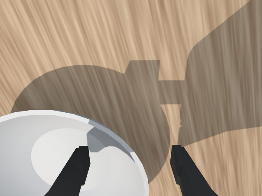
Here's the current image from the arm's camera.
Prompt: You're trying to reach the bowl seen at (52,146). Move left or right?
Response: left

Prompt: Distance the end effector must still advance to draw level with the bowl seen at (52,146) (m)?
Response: 0.010

